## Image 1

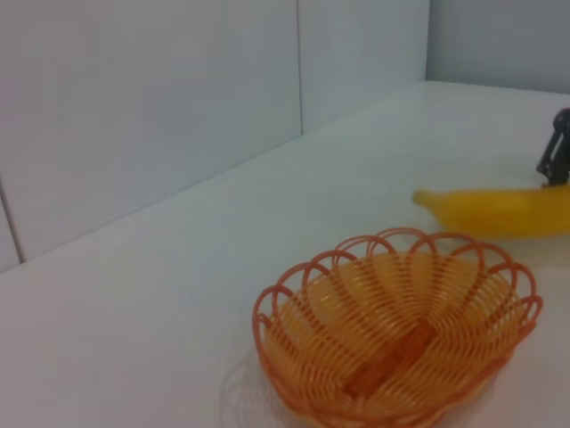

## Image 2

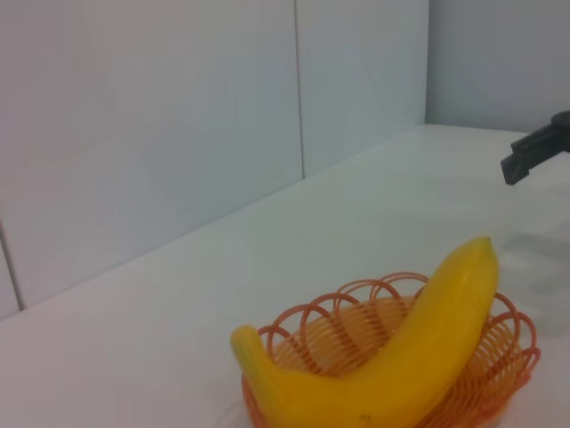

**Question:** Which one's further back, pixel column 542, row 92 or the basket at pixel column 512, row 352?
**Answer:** pixel column 542, row 92

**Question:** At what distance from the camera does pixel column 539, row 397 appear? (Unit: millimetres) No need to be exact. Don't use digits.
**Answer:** three hundred twenty millimetres

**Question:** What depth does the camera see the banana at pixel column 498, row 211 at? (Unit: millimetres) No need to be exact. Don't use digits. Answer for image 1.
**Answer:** three hundred ninety-six millimetres

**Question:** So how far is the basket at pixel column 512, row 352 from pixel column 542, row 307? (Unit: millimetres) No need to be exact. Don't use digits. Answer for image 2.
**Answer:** one hundred one millimetres

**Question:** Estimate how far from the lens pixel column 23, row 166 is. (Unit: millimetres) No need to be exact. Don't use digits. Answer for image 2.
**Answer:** four hundred thirteen millimetres

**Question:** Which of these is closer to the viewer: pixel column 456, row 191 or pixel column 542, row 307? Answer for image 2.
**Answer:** pixel column 542, row 307

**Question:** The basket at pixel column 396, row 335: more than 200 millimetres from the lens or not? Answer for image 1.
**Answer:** yes

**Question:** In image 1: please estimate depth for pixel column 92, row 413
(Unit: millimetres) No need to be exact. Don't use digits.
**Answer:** three hundred eight millimetres

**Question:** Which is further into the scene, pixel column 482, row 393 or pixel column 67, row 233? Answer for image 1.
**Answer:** pixel column 67, row 233

